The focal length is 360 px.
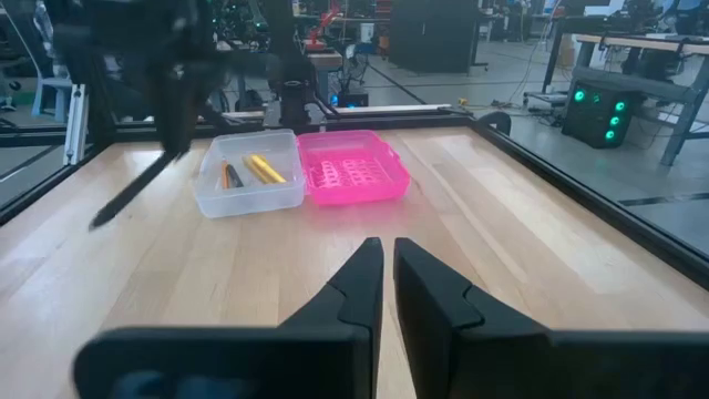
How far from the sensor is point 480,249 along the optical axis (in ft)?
1.183

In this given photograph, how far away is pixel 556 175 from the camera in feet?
1.650

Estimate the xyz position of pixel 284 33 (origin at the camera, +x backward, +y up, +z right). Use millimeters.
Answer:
(-611, 283, -121)

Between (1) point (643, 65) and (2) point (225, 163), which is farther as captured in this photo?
(1) point (643, 65)

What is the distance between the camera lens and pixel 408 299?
0.296 feet

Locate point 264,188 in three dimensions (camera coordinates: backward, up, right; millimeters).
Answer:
(-409, 10, -103)

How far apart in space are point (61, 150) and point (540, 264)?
752mm

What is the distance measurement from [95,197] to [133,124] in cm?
27.0

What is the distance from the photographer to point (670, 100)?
8.572 ft

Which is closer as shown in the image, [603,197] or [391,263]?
[391,263]

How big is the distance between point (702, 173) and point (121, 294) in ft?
11.870

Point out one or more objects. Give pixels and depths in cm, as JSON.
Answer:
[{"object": "yellow pencil", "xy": [264, 169], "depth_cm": 50.5}]

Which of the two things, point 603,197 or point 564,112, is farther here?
point 564,112

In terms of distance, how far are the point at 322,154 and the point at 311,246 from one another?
254mm

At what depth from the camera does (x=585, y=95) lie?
120.60 inches

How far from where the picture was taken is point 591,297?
0.298 metres

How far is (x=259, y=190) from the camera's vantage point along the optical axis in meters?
0.406

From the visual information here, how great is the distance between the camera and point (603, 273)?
0.328m
